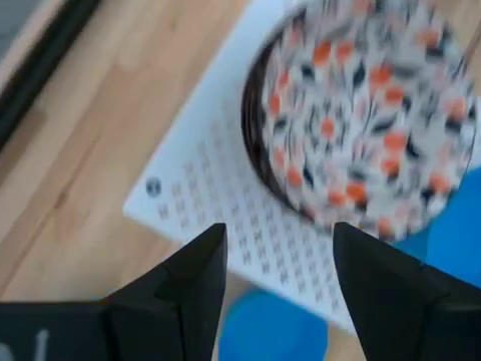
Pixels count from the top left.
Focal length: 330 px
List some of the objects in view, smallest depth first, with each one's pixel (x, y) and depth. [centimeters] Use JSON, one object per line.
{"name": "round floral patterned plate", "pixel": [362, 113], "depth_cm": 18.1}
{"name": "blue plastic bowl", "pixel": [264, 326], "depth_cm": 37.0}

